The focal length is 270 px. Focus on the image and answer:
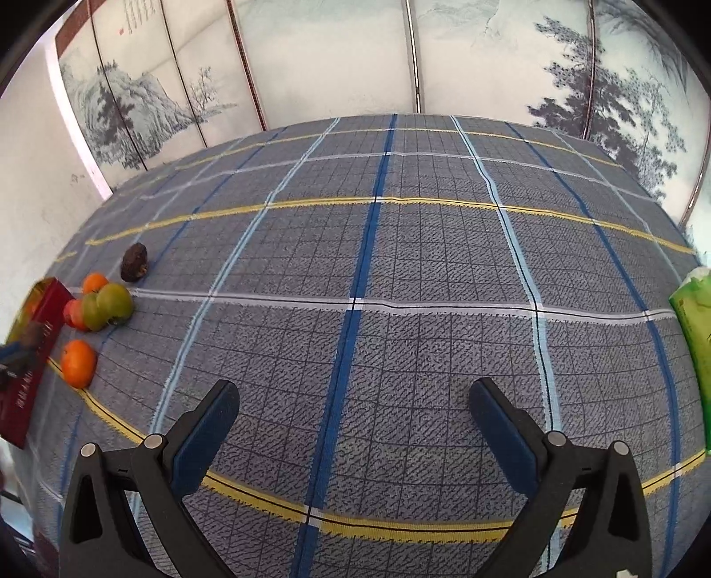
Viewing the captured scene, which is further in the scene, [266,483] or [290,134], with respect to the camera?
[290,134]

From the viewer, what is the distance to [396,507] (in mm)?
86

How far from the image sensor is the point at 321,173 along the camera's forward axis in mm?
267

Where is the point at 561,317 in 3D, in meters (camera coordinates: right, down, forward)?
(0.120, 0.009, 0.124)

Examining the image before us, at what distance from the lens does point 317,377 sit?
0.421 ft

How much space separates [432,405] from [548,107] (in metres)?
0.799

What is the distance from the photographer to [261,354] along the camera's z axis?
0.141m

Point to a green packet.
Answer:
(693, 329)

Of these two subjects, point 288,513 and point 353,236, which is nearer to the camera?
point 288,513

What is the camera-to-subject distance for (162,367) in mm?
143

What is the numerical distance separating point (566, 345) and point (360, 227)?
0.159m

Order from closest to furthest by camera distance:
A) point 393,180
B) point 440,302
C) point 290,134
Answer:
point 440,302
point 393,180
point 290,134

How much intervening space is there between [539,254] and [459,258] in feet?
0.208

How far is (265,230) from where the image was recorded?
0.701 feet

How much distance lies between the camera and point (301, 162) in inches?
11.74

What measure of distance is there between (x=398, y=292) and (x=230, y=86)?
998mm

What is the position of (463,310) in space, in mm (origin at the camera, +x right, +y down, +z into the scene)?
(58, 4, 138)

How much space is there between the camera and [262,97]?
2.132ft
